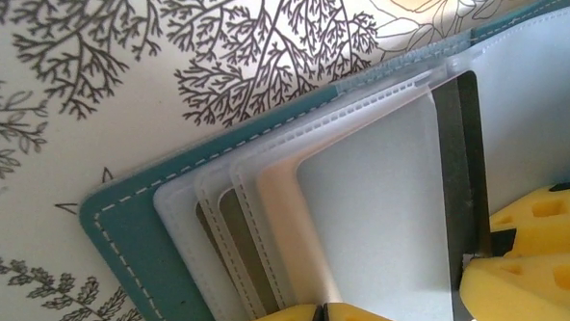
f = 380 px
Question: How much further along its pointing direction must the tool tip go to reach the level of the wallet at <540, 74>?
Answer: 2.2 in.

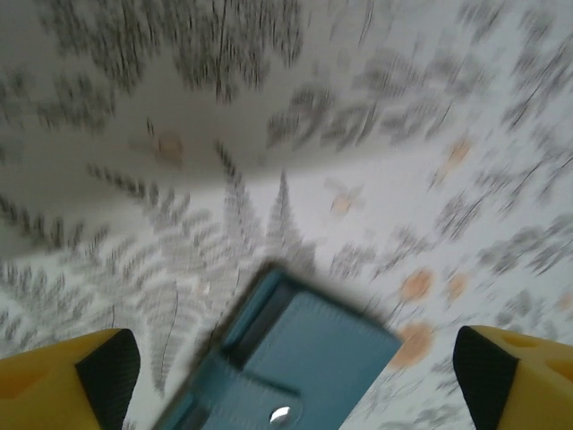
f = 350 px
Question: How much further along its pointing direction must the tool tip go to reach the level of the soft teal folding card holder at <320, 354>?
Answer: 1.8 in.

